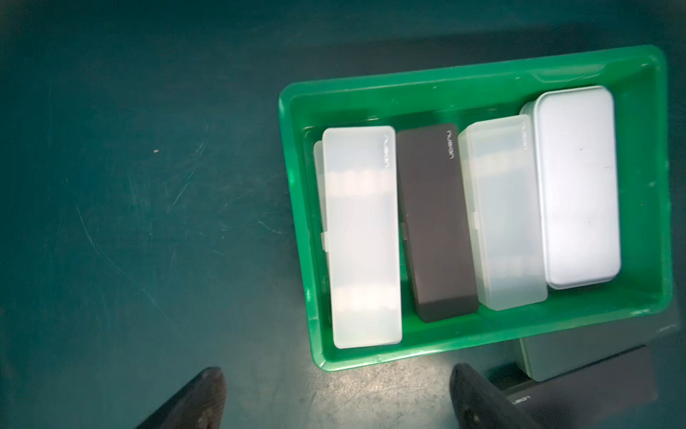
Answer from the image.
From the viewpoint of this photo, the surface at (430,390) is 29.7 cm away.
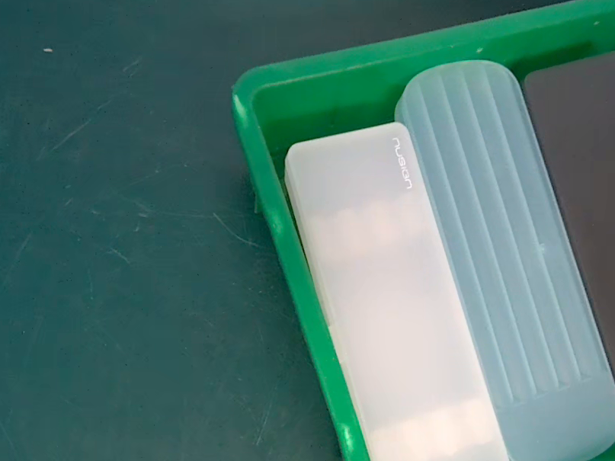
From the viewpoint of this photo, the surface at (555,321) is 26.6 cm away.
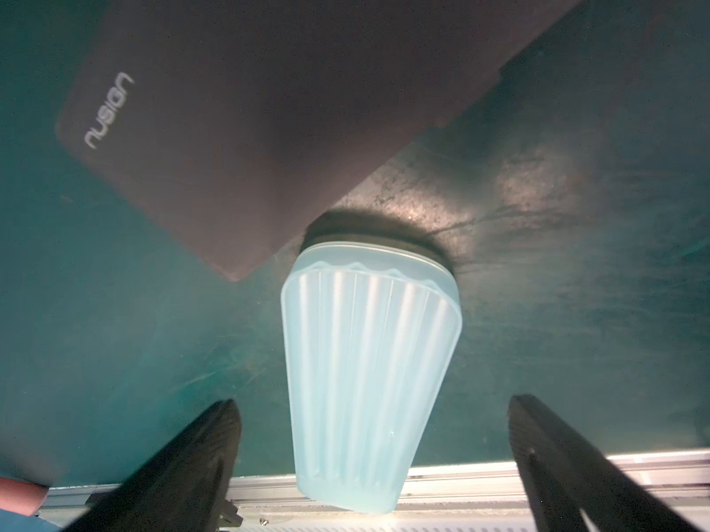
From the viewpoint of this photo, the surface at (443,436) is 19.8 cm away.
